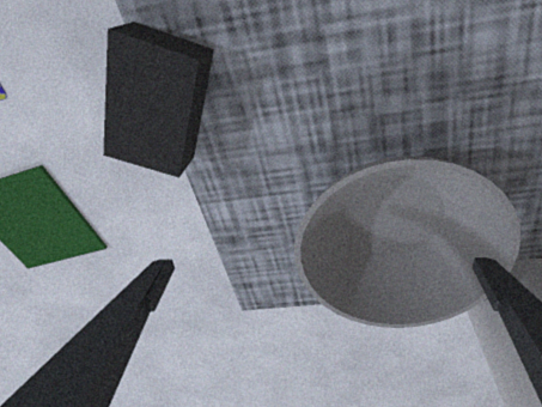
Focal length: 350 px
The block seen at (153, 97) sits 152 millimetres from the camera.
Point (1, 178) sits 216 millimetres from the camera.
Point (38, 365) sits 331 millimetres from the camera.
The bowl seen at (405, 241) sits 198 millimetres from the camera.
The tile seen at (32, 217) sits 230 millimetres from the camera.
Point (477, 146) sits 163 millimetres from the camera.
